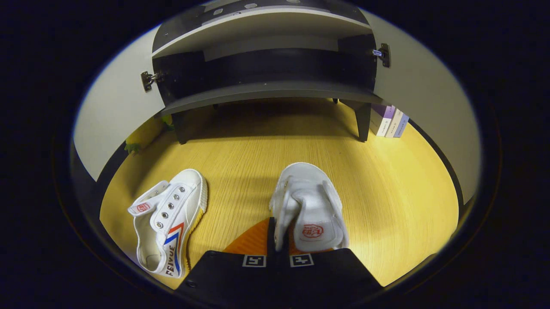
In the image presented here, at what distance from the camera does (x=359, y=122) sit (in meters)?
0.258

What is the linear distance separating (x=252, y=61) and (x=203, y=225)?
56.5 cm

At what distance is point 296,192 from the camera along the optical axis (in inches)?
5.51

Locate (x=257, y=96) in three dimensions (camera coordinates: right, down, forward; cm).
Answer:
(-3.1, -12.0, 21.0)

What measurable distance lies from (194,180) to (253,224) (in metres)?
0.121

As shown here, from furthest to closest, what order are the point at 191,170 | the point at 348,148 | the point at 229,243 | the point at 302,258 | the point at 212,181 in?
the point at 348,148
the point at 212,181
the point at 191,170
the point at 229,243
the point at 302,258

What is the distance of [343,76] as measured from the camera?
0.309 meters

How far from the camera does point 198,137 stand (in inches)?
13.92

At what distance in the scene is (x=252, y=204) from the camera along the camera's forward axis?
200 millimetres

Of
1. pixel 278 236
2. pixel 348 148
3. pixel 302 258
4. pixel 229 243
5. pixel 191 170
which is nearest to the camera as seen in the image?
pixel 302 258

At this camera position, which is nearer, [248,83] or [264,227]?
[264,227]

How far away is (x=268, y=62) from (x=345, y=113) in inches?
13.55

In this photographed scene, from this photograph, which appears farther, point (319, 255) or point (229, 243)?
point (229, 243)

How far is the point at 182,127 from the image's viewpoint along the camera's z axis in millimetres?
316

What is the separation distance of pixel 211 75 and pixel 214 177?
469 millimetres

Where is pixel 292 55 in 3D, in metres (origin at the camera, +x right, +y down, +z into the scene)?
(0.060, -0.414, 0.348)

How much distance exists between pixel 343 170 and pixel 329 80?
0.240m

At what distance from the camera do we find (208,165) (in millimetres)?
270

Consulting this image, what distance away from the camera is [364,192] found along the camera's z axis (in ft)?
0.622

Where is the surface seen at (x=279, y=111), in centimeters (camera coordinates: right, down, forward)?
(1.1, -17.2, 42.3)

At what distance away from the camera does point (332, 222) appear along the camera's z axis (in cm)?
10.4

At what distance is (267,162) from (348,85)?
27.0 cm

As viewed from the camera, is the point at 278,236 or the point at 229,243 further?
the point at 229,243
